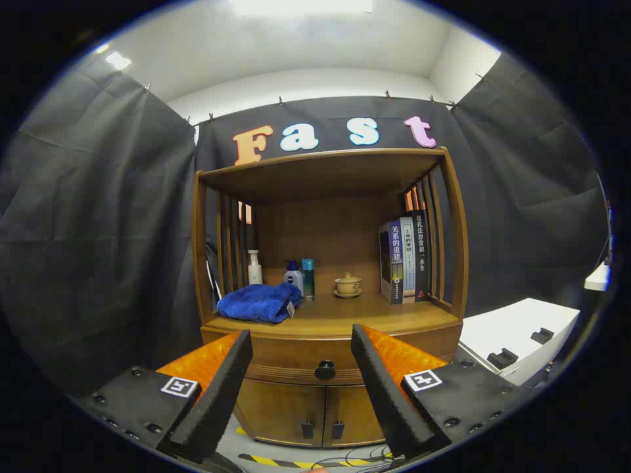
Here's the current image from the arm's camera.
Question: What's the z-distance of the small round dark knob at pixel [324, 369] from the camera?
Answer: Roughly 30.9 centimeters.

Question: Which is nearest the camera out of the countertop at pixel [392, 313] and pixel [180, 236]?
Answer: The countertop at pixel [392, 313].

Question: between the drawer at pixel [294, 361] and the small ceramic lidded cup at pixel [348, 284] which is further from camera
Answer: The small ceramic lidded cup.

